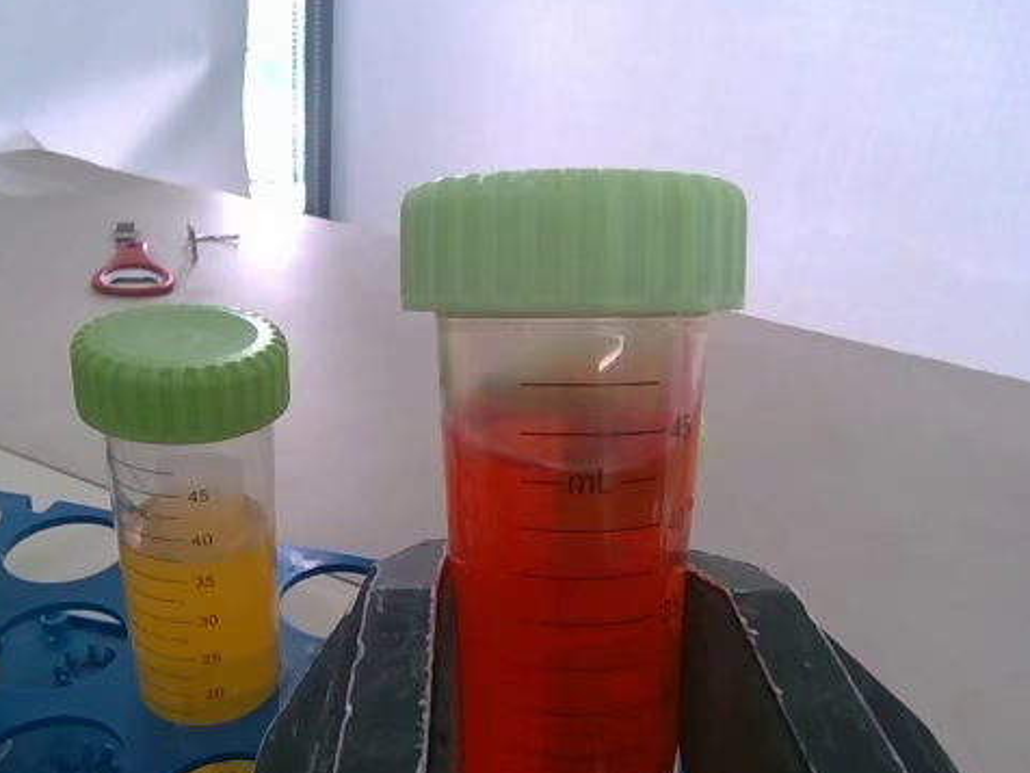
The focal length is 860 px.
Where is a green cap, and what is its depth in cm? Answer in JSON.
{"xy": [169, 373], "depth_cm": 12.3}
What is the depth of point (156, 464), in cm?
13.1
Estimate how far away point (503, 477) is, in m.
0.080
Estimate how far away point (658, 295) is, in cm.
7.2
